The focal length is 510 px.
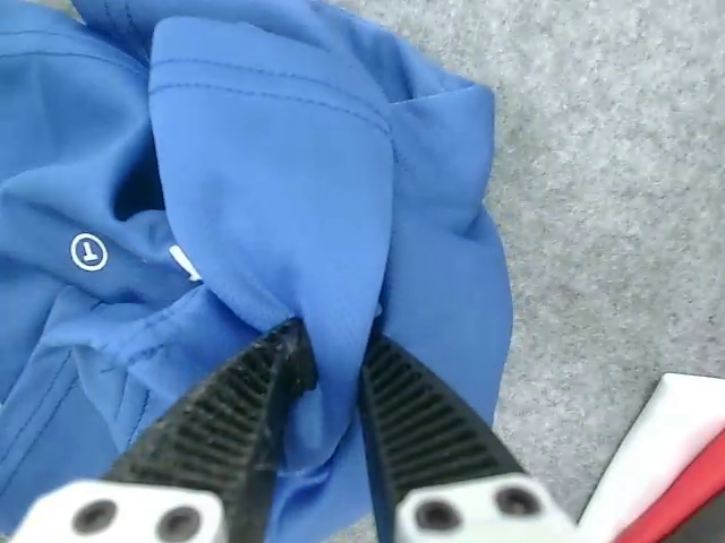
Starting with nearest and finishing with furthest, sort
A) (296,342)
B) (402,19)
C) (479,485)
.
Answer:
(479,485)
(296,342)
(402,19)

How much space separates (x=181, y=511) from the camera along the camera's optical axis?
0.07 meters

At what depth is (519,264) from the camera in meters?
0.19

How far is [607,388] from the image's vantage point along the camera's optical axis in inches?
7.98

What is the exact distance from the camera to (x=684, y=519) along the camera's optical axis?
0.19 m

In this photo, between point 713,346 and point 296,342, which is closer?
point 296,342

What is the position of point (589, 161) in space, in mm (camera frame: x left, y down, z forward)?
(-84, -38, 184)

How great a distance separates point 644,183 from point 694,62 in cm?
4.4

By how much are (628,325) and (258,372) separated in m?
0.15

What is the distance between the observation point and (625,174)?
0.18m

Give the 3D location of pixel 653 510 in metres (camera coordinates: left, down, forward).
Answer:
(-0.114, 0.094, 0.198)

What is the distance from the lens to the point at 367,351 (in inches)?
4.90

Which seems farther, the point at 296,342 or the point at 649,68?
the point at 649,68

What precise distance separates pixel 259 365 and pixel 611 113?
0.15 metres

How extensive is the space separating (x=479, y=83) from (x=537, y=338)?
3.83 inches

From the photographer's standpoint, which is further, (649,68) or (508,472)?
(649,68)

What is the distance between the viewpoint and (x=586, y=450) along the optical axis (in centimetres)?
20.9

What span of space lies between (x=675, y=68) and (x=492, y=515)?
17.4 centimetres

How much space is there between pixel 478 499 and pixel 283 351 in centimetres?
5.7

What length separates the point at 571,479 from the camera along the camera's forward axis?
0.21m

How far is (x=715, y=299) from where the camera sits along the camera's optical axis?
0.641 feet

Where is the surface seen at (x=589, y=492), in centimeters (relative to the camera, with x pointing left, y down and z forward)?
(-9.6, 9.3, 21.3)

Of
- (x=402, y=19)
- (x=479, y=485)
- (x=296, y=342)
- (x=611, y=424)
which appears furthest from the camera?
(x=611, y=424)
